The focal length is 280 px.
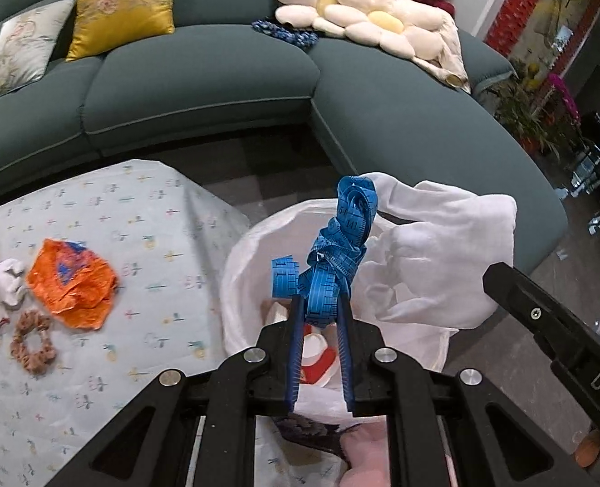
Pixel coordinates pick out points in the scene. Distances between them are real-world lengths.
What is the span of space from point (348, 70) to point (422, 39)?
47.6 centimetres

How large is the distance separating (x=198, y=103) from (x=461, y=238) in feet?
2.358

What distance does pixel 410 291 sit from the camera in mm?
152

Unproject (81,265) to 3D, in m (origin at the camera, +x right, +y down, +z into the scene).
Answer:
(-0.245, 0.028, 0.242)

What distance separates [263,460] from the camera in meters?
0.199

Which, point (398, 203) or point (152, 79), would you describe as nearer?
point (398, 203)

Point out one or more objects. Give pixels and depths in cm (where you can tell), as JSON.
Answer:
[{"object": "teal sofa", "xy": [210, 85], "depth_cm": 62.4}, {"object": "blue measuring tape", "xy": [341, 243], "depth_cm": 13.2}, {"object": "worktop", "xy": [91, 388]}]

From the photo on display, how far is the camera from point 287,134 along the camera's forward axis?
1.102 metres

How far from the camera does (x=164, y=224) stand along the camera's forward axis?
0.309m

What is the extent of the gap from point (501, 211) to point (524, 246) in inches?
22.32

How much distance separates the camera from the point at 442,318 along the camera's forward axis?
142mm

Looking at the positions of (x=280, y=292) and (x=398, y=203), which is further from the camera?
(x=398, y=203)

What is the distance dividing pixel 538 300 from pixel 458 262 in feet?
0.168

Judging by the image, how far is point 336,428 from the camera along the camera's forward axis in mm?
421

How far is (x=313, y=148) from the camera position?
3.588 ft

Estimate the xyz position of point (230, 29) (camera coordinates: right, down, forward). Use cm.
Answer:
(-26.5, -75.8, 76.2)

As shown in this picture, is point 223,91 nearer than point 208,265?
No

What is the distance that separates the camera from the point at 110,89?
0.530 meters
